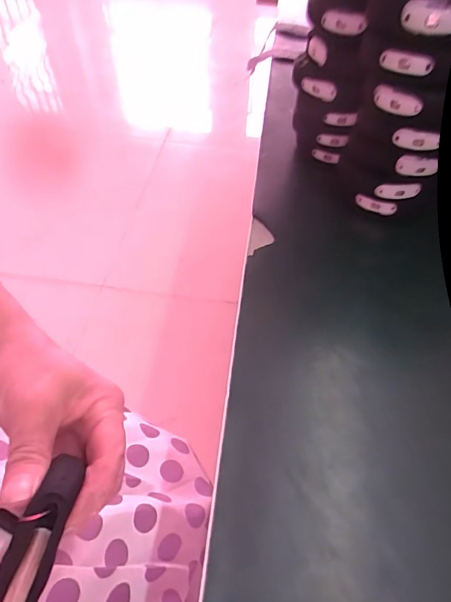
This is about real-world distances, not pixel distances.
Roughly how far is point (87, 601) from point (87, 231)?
1.349m

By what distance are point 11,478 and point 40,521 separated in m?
0.024

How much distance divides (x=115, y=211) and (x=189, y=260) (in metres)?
0.353

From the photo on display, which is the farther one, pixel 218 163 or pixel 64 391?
pixel 218 163

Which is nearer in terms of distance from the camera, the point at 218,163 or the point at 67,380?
the point at 67,380

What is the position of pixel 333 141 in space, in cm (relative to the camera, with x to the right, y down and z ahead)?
(9.1, -13.3, 34.6)

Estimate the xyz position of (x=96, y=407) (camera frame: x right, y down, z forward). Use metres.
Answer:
(-0.071, 0.059, 0.227)

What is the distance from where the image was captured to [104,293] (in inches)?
47.56

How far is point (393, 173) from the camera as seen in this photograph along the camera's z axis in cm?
29.1

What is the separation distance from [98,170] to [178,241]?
473mm

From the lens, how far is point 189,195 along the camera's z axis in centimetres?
157.3

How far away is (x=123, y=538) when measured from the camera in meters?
0.306

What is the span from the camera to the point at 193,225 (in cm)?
153.3

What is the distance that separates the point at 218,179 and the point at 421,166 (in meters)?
1.351

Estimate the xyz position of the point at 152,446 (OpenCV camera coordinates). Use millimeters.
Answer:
(-69, 137, 390)

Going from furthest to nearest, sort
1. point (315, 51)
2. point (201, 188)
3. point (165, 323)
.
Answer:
point (201, 188)
point (165, 323)
point (315, 51)

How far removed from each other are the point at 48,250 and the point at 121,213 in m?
0.294

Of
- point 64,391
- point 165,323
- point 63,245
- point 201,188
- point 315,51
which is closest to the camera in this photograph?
point 64,391

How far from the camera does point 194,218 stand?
154.3cm

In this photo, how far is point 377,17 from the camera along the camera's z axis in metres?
0.245

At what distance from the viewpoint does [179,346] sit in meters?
1.108

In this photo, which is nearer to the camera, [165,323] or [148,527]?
[148,527]

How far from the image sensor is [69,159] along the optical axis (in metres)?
1.685
